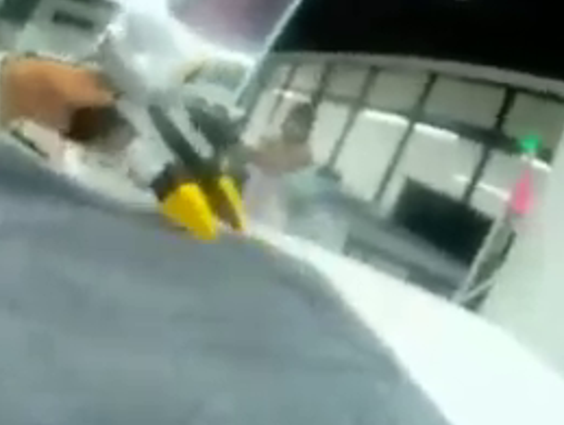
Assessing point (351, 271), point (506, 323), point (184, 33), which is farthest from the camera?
point (506, 323)

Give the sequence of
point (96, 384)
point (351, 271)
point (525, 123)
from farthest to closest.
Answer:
point (525, 123) → point (351, 271) → point (96, 384)

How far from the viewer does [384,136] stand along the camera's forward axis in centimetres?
450.2

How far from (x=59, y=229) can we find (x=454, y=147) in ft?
13.265

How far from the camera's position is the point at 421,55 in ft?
13.612

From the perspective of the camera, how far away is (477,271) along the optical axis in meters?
2.564

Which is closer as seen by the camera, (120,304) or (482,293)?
(120,304)

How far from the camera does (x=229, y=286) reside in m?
0.264

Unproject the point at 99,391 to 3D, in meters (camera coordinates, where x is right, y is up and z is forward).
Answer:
(-0.062, -0.060, 0.141)

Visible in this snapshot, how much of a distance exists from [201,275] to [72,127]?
7.90 inches

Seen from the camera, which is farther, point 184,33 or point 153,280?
point 184,33

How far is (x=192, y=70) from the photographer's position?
1.173 feet

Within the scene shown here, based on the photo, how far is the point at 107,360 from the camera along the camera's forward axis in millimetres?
157

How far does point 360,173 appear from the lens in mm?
4593

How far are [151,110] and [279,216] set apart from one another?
86.44 inches

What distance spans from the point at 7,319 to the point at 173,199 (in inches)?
7.95

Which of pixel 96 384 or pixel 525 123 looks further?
pixel 525 123

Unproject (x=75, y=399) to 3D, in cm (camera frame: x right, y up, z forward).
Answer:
(-6.8, -6.1, 13.2)

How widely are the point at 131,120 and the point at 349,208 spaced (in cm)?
209.4

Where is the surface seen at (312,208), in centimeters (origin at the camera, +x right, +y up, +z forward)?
(16.0, 2.5, 243.2)

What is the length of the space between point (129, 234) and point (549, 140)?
11.992ft

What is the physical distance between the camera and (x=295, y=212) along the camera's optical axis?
2.490 metres

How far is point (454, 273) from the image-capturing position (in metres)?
2.718
